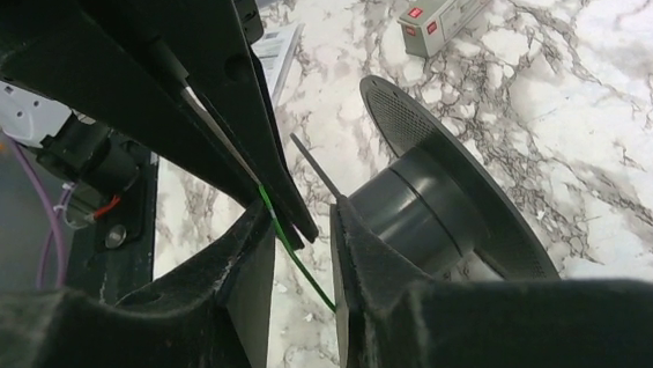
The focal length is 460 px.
(1) In gripper-forward terms, how far away is the marble from the tips (cm)? Round it. Write numbers in words.
Solution: Twenty-five centimetres
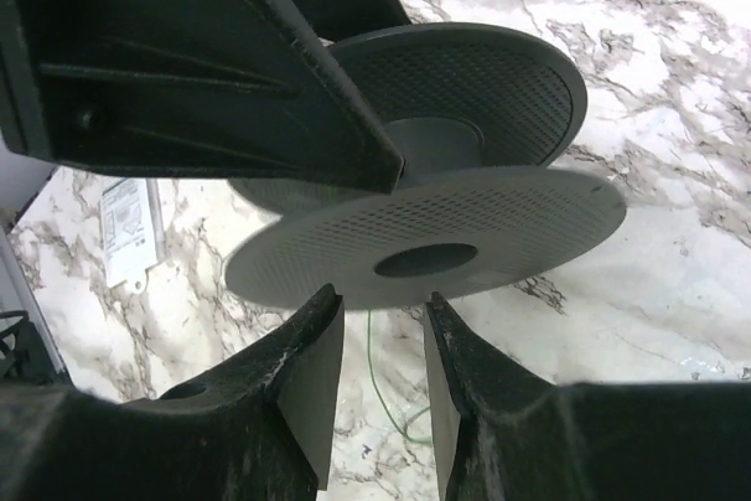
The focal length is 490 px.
(2) In gripper-forward terms, how far away is the perforated flange @ (455, 253) from the tips (cm)? Round it. Write numbers in words.
Solution: Six centimetres
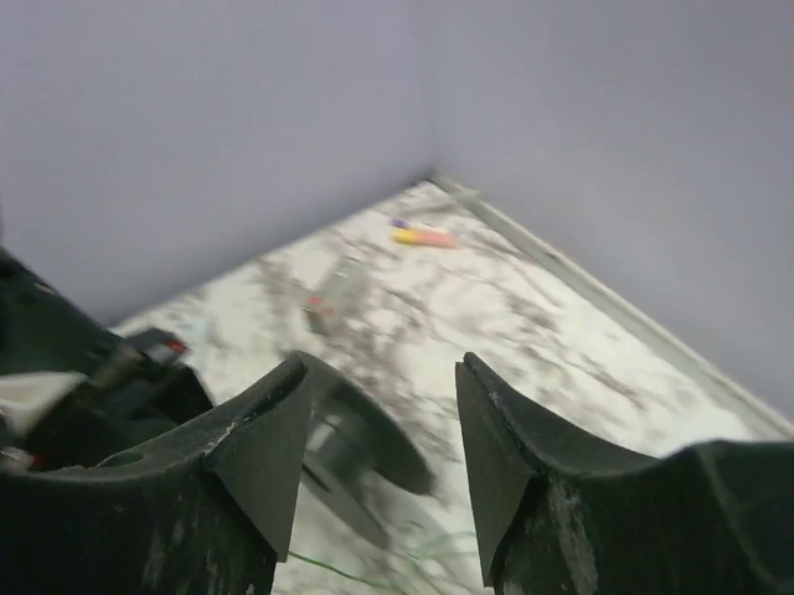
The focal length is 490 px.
(3) In gripper-forward terms, how far away is the black spool from the tips (cm)? Round it. Write numbers in words.
Solution: Eleven centimetres
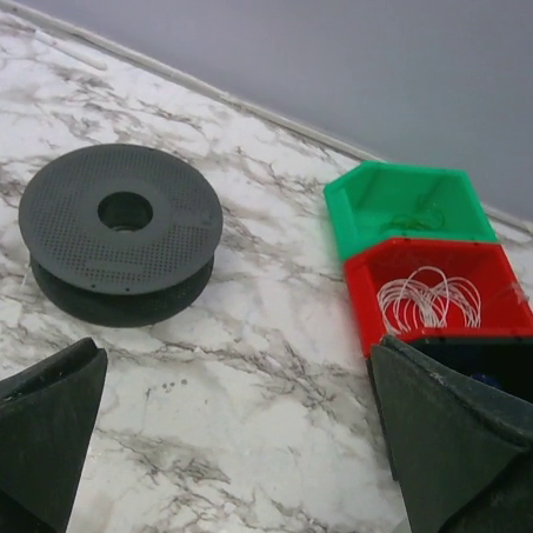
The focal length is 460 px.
(4) In gripper-forward terms, how far away is the perforated flange from the tips (cm)? Round it. Write numbers in words.
Solution: Twenty-nine centimetres
